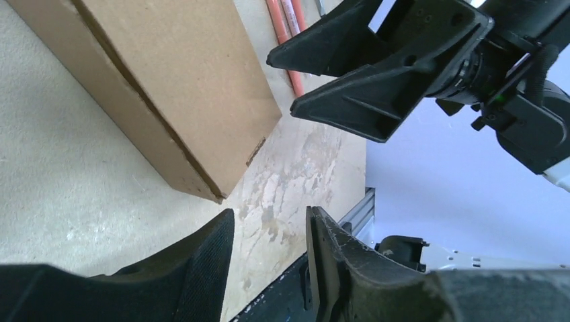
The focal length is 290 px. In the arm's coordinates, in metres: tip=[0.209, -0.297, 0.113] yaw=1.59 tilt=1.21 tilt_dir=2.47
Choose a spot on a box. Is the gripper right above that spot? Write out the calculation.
Box: pixel (157, 55)
Going straight down, the gripper lands at: (148, 195)
Offset right in the image ~ -0.033 m (as if seen from straight overhead; perspective puts the point's pixel right of the landing spot)
Offset up in the image ~ 0.078 m
Image right, in the arm's axes = (cos(yaw), sin(yaw)) = (cos(1.59), sin(1.59)) = (-0.019, 1.000)
Image up, in the arm's axes = (-sin(yaw), cos(yaw)) = (-1.000, -0.019)
Move = offset right * image right + offset up * image up = -0.033 * (-0.019, 1.000) + 0.078 * (-1.000, -0.019) = (-0.077, -0.034) m
Goal = tip + move = (0.209, -0.297) + (-0.077, -0.034) = (0.132, -0.331) m
Length of the move = sqrt((-0.077)**2 + (-0.034)**2) = 0.084 m
Lined up (within 0.02 m)? 0.084 >= 0.02, so no
